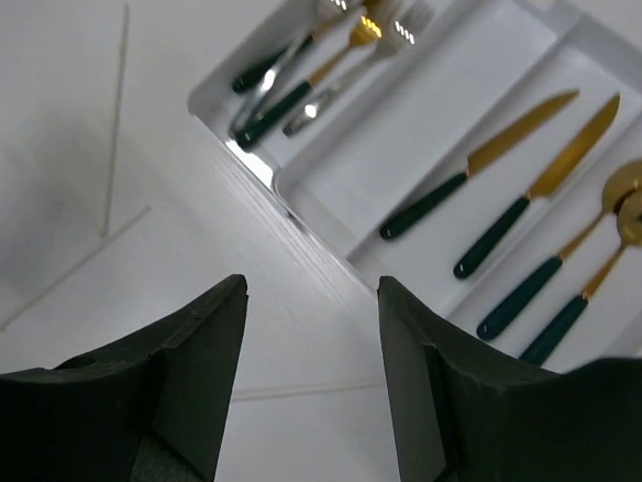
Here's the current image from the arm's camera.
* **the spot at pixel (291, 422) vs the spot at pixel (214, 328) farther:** The spot at pixel (291, 422).
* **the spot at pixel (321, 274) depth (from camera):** 0.353 meters.
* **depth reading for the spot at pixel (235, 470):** 0.339 meters.
